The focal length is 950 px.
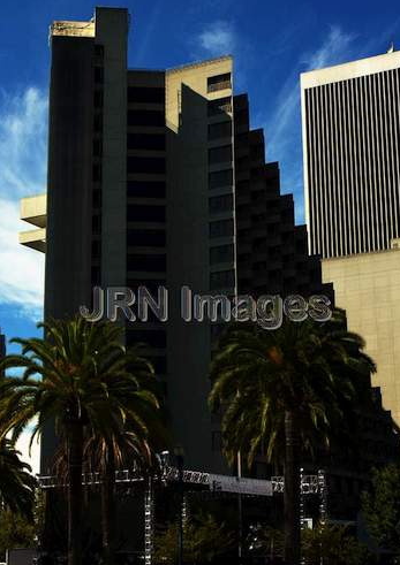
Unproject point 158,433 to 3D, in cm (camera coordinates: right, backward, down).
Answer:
(-200, -4577, 728)

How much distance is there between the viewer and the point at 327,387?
145 ft

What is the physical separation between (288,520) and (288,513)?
33 cm

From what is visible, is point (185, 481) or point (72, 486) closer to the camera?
point (72, 486)

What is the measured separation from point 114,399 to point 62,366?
9.23 feet

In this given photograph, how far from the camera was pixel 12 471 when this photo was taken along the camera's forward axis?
64.3m

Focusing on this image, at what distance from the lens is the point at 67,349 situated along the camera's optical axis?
143ft

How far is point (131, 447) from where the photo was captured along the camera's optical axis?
54.3 m

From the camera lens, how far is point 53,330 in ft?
146

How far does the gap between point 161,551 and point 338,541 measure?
12321mm

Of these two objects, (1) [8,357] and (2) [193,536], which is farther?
(2) [193,536]

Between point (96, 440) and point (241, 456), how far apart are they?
313 inches

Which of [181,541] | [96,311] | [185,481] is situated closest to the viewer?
[181,541]

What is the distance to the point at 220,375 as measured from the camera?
46778 mm

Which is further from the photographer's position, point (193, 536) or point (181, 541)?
point (193, 536)

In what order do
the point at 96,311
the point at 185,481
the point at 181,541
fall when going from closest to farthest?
the point at 181,541 < the point at 96,311 < the point at 185,481

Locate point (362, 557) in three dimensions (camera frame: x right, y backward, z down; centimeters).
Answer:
(1278, -7439, 2166)

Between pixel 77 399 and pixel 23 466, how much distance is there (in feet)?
94.1

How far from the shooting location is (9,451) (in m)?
63.4

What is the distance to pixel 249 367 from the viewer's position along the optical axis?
147 ft

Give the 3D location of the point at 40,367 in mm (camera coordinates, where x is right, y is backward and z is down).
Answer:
(-7219, -43223, 3874)

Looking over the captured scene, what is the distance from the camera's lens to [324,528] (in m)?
63.8

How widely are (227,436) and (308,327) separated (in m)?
7.11
